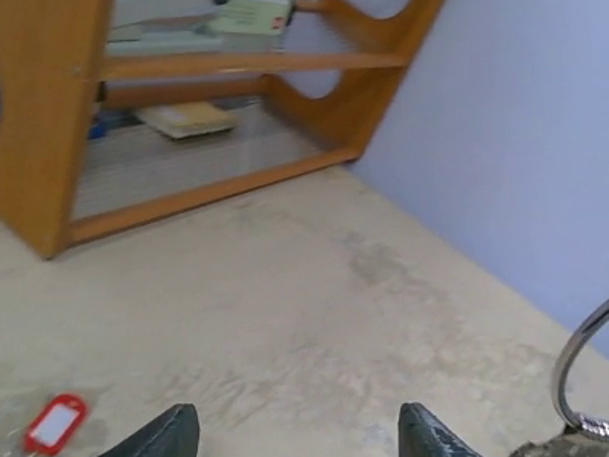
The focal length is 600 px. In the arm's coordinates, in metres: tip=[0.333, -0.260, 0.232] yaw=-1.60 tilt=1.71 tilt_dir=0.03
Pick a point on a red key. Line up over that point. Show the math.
Red key: at (55, 424)
Spot straight below the gripper: below the picture
Offset right in the picture ≈ -0.088 m
Offset up in the picture ≈ 0.139 m
Picture right, in the arm's axes = (cos(yaw), sin(yaw)) = (cos(-1.60), sin(-1.60)) = (-0.029, -1.000)
Picture up, in the arm's axes = (-sin(yaw), cos(yaw)) = (1.000, -0.029)
Move = offset right × picture right + offset up × picture up = -0.088 × (-0.029, -1.000) + 0.139 × (1.000, -0.029) = (0.142, 0.084) m
New position = tip + move = (0.333, -0.260) + (0.142, 0.084) = (0.475, -0.176) m
Distance to move = √(0.142² + 0.084²) = 0.165 m
Lined up to begin with (within 0.02 m)? 0.165 ≥ 0.02, so no
